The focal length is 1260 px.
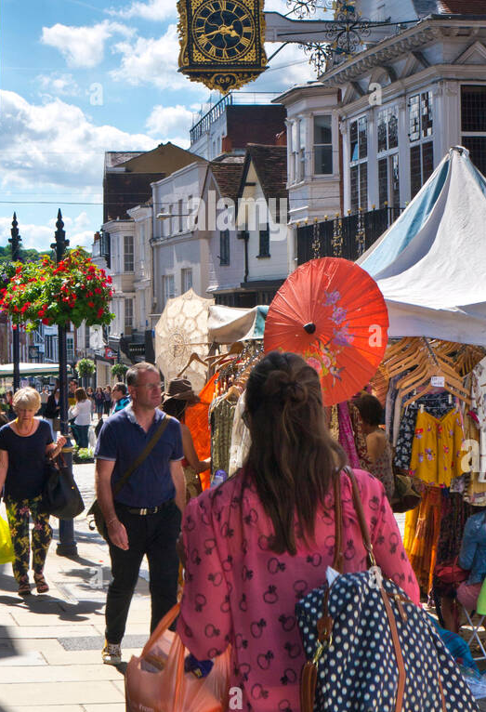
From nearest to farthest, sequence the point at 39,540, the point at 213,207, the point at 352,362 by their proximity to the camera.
the point at 352,362 → the point at 39,540 → the point at 213,207

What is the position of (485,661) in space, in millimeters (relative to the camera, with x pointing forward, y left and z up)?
(8459, -1596, -2000)

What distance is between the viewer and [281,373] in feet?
11.9

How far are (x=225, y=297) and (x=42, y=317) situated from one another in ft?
122

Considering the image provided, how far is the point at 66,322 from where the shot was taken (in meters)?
16.1

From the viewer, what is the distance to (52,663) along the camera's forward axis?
8208mm

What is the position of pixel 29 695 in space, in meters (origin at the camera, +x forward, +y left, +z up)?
(7.37, 1.23, -1.94)

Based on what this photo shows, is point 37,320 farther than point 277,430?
Yes

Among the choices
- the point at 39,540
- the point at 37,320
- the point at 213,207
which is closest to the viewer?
the point at 39,540

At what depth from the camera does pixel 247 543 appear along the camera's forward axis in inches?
140

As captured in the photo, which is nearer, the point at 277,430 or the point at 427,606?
the point at 277,430

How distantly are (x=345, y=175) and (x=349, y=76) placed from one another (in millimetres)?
2743

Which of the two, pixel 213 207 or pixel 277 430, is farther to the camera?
pixel 213 207

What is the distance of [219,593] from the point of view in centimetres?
358

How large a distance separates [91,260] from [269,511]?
13.4 meters

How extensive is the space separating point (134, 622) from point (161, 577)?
206cm

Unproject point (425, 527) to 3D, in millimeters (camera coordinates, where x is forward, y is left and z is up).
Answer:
(9040, -1291, -1209)

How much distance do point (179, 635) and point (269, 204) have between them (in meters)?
45.3

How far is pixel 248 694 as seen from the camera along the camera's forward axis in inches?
139

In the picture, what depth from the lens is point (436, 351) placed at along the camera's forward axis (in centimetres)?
952

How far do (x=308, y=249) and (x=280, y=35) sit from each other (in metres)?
11.0

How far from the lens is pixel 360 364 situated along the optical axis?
26.5 ft

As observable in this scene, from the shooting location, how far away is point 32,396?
1021 cm
